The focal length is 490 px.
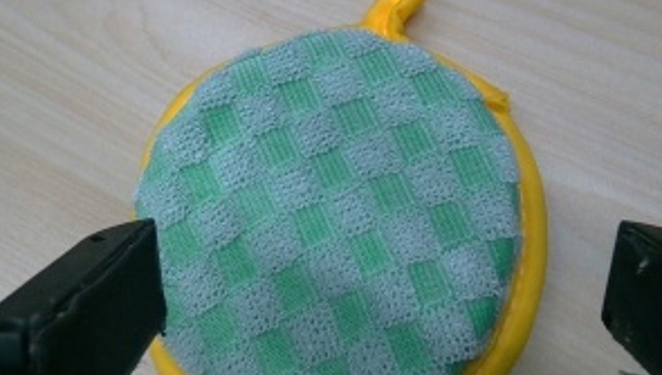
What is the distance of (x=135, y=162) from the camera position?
0.544 ft

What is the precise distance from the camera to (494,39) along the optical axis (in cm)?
16.6

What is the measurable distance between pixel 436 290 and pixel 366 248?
0.020 m

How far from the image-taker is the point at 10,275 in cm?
15.9

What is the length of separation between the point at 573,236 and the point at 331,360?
8.4 cm

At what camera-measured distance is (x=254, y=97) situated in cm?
13.3

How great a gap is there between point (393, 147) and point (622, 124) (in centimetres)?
8.1

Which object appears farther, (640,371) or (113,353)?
(640,371)

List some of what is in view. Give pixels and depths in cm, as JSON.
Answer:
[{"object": "green-and-yellow pot holder", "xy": [342, 234], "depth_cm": 12.3}]

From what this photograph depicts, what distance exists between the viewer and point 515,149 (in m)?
0.139

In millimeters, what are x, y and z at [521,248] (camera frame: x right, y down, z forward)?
(50, 16, 126)

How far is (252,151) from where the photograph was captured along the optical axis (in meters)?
0.131

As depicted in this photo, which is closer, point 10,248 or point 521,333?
point 521,333

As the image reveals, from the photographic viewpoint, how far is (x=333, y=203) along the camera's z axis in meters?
0.125

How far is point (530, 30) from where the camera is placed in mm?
166

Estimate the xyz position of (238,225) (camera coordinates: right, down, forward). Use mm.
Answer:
(-23, 10, 125)

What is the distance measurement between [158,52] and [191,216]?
0.079m

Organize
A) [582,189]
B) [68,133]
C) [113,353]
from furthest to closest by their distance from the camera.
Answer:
[68,133]
[582,189]
[113,353]
